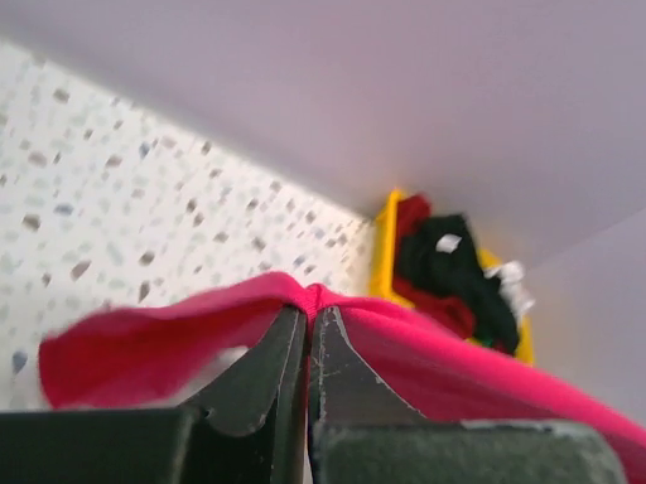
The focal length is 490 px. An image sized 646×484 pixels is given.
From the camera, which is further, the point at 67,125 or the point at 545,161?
the point at 545,161

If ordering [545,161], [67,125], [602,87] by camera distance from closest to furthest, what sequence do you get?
[67,125] → [602,87] → [545,161]

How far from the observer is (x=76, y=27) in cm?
66.0

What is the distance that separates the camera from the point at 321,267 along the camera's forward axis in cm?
79.1

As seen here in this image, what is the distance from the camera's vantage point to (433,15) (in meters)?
0.635

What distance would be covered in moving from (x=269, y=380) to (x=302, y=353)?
0.020 metres

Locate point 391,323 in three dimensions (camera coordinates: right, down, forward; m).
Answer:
(0.022, 0.026, 0.159)

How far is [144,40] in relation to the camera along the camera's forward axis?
0.674 meters

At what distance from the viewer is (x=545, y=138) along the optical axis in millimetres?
794

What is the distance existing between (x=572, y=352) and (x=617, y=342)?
89 mm

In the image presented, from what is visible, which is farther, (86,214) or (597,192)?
(597,192)

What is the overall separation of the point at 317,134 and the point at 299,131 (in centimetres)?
2.9

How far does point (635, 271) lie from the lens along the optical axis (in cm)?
90.4

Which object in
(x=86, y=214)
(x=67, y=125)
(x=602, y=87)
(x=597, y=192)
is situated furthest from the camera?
(x=597, y=192)

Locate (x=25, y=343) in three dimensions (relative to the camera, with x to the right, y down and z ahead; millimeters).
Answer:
(-293, 100, 493)

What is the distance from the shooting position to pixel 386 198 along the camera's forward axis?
0.915 meters

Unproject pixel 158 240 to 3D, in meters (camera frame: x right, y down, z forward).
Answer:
(-0.211, -0.003, 0.638)

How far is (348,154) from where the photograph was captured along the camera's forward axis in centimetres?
83.1

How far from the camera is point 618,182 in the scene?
0.867 metres

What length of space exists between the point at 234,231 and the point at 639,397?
73.4 cm

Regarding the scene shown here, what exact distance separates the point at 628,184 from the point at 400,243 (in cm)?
43.9

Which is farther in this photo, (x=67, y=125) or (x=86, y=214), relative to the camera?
(x=67, y=125)

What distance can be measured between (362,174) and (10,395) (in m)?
0.602
